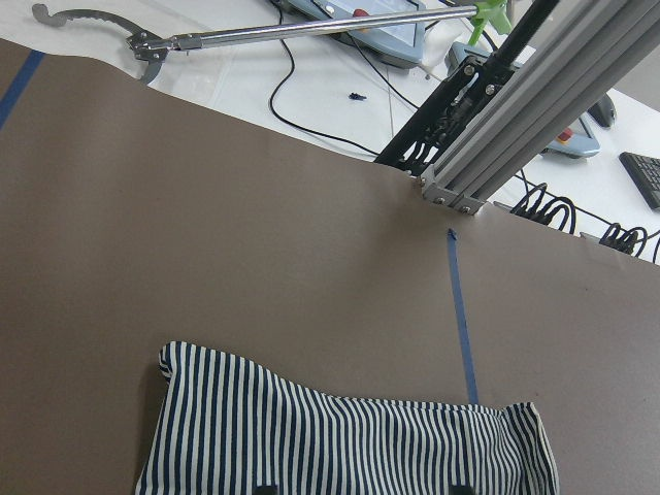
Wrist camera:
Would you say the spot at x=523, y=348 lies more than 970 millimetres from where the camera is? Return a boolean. false
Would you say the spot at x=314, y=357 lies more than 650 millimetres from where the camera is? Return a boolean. false
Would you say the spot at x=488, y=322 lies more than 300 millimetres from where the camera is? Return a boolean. true
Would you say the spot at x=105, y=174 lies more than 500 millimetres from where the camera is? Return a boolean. false
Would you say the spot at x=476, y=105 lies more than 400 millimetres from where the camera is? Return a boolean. true
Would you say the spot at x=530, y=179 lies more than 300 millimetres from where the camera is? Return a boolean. true
